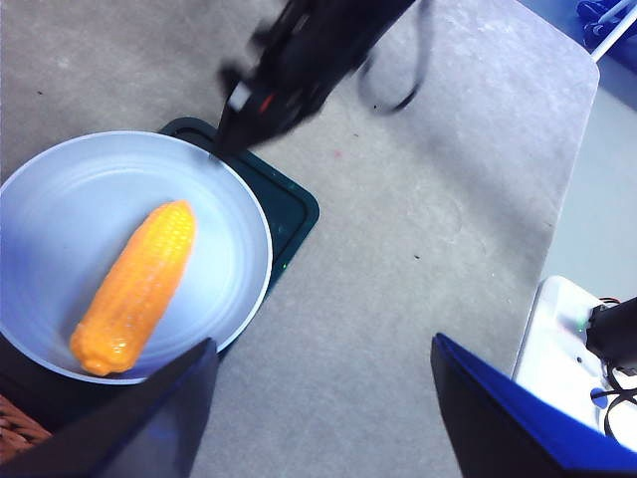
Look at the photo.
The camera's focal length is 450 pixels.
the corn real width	4.6 centimeters
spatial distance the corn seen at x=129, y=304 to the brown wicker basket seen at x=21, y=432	9.1 centimeters
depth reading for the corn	30.2 centimeters
